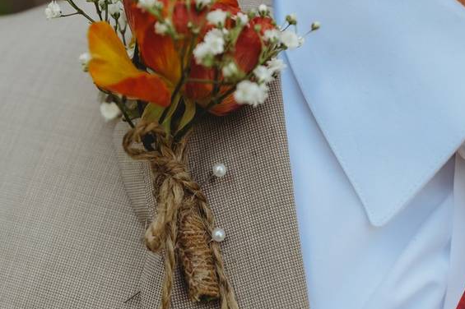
Are the camera and the orange petal at (121,68) less than 600 mm apart?
Answer:
Yes
Depth to the white flower cluster at (259,85), please. Answer in a sentence.
Answer:
The distance from the camera to the white flower cluster at (259,85) comes out to 365 mm.
Tell me the distance from the viewpoint to the twine wrap. Answer in a sentence.
Answer:
The z-distance from the camera to the twine wrap is 385 mm.
How far away does the spot at pixel (282,228) sit from the point where this was shot? Answer in a sentence.
Answer:
The image puts the spot at pixel (282,228) at a depth of 413 mm.
I need the actual distance from the white flower cluster at (259,85) to the spot at pixel (282,228), not the on-screen one. Answer in a sentence.
Answer:
The direct distance between the white flower cluster at (259,85) and the spot at pixel (282,228) works out to 77 mm.
